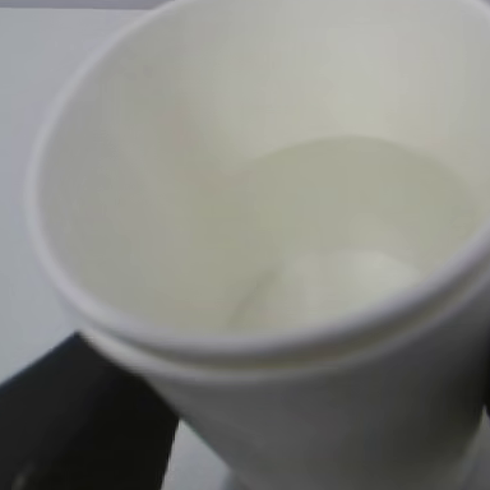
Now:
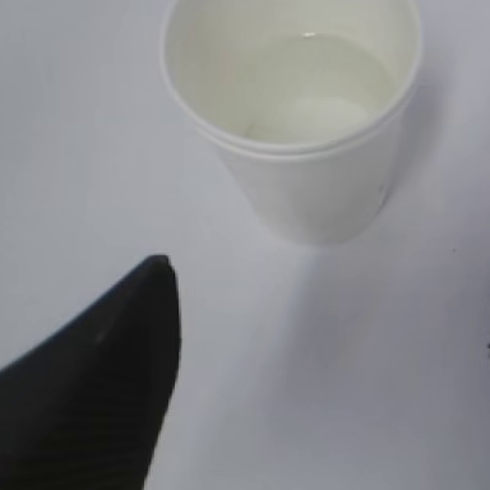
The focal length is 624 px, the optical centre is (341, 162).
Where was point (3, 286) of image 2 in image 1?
out of view
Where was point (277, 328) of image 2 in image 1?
out of view
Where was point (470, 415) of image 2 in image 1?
out of view
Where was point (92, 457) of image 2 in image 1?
on the gripper
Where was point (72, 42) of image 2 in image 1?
[12, 223]
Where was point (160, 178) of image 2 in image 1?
hidden
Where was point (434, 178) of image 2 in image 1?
out of view
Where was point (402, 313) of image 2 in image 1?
out of view
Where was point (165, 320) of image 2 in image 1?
on the gripper
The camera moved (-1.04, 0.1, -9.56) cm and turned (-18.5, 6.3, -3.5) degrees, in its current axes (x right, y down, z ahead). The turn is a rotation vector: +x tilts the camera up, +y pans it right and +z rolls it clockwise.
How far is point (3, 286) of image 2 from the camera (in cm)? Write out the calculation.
Same point in image 1: out of view, so can't triangulate
Estimated depth ≈ 23.7 cm
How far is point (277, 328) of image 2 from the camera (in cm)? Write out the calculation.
Same point in image 1: out of view, so can't triangulate
Estimated depth ≈ 22.2 cm
